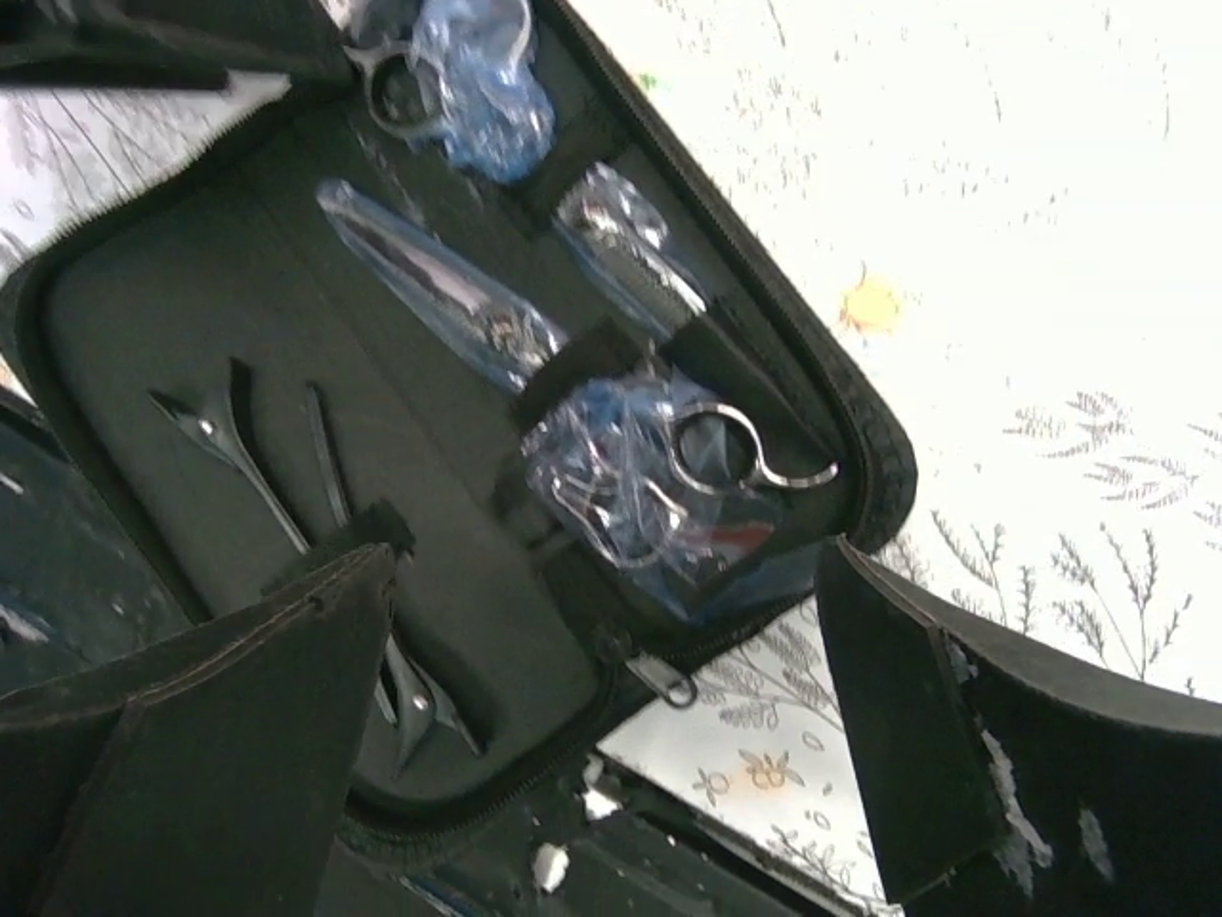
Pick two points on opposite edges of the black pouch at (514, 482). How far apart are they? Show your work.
Physical size: about 21.2 cm
Opposite edges: (251, 117), (665, 692)
Apparent size = sqrt((665 - 251)^2 + (692 - 117)^2) = 709 px
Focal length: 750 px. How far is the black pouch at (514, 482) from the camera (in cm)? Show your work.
Distance from the camera = focal length * physical size / apparent size = 750 * 21.2 / 709 = 22.4 cm
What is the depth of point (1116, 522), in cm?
19.0
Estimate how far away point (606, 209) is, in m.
0.211
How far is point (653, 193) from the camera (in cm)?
20.7
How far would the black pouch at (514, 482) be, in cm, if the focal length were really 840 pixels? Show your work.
Distance from the camera = focal length * physical size / apparent size = 840 * 21.2 / 709 = 25.1 cm
